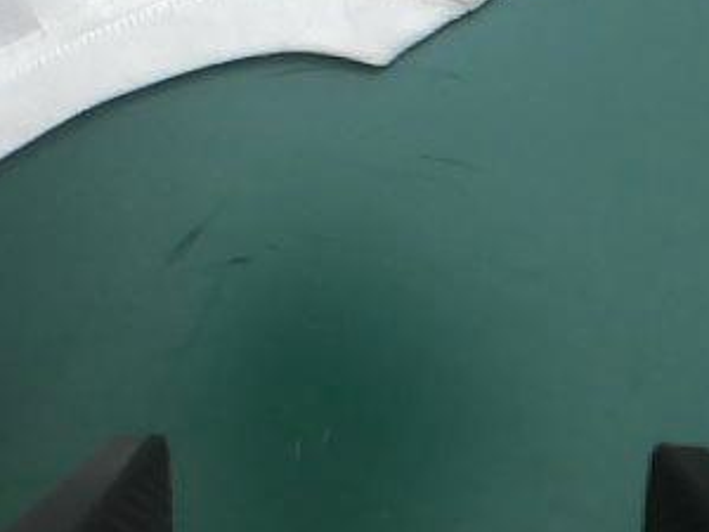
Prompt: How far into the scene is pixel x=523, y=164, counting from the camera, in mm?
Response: 290

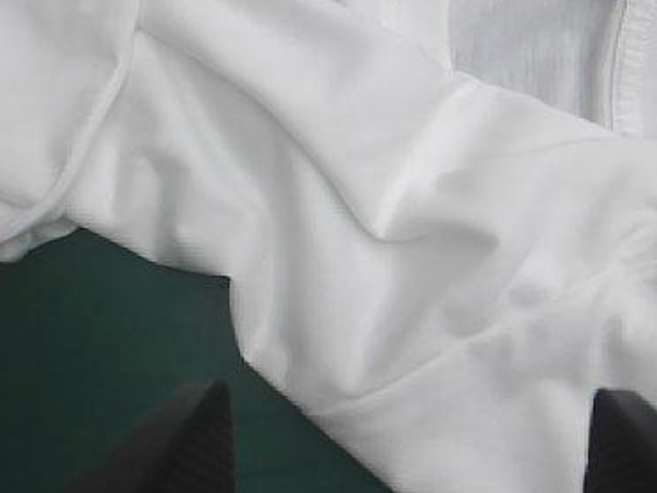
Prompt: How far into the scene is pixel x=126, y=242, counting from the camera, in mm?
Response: 294

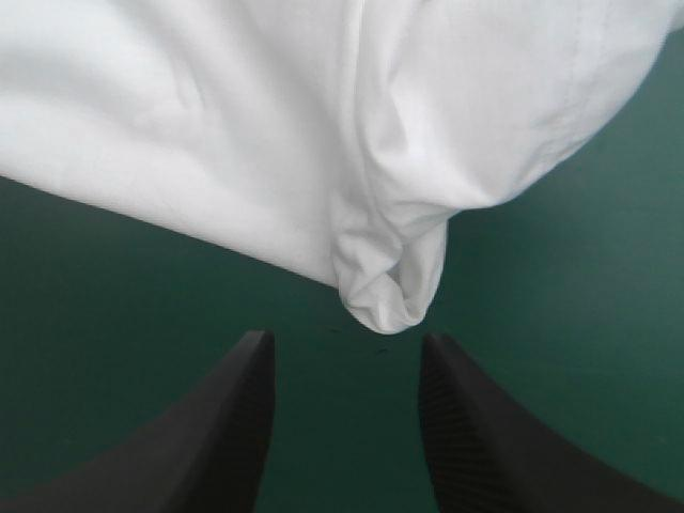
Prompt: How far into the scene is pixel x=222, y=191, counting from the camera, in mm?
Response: 193

